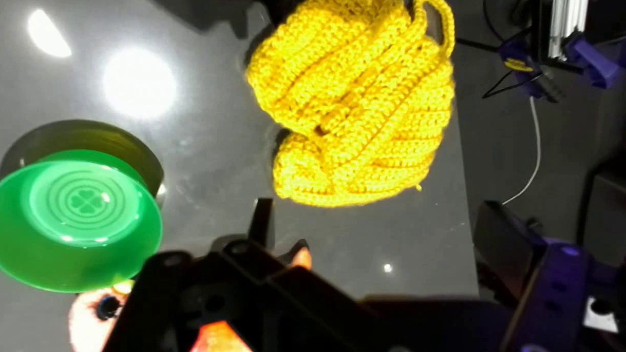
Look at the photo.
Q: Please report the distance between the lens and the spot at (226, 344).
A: Approximately 0.352 metres
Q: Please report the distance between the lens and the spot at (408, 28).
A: Approximately 0.311 metres
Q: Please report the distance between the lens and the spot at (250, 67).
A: Approximately 0.289 metres
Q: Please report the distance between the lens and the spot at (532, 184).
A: Approximately 2.028 metres
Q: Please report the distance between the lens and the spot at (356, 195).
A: Approximately 0.356 metres
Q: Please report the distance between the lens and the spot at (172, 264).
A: Approximately 0.103 metres
